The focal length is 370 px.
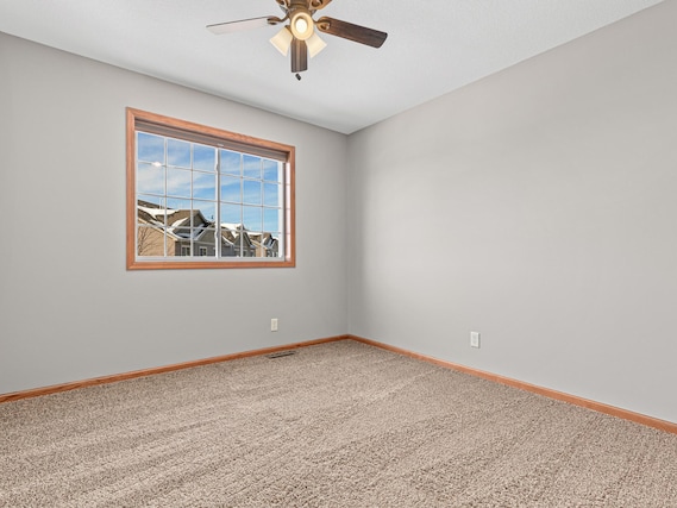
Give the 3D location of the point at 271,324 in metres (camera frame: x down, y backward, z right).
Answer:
(0.73, -3.80, -0.69)

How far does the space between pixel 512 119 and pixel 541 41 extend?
1.77 feet

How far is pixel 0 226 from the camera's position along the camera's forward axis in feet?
7.93

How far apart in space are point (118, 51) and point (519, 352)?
12.3ft

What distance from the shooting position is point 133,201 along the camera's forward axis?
9.73 ft

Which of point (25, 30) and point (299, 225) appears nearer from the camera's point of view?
point (25, 30)

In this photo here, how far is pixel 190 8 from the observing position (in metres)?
2.22

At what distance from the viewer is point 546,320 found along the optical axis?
107 inches

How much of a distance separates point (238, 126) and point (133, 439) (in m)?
2.77

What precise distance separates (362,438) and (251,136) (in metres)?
2.91

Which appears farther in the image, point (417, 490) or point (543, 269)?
point (543, 269)

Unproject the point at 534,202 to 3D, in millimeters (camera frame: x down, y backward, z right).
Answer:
(-380, -2784, 1455)

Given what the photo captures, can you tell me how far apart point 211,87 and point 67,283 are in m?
1.99

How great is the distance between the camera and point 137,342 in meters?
2.98

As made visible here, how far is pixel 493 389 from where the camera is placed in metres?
2.80

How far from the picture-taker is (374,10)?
7.40 ft

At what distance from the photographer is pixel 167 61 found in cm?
280

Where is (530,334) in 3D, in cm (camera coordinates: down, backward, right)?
(61, -281, 143)

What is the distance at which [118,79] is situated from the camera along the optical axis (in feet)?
9.50

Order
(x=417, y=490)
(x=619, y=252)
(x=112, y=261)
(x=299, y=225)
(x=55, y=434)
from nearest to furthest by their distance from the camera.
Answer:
(x=417, y=490), (x=55, y=434), (x=619, y=252), (x=112, y=261), (x=299, y=225)

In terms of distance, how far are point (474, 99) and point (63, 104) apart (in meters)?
3.23

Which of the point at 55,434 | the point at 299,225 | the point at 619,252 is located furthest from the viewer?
the point at 299,225

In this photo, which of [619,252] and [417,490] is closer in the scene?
[417,490]
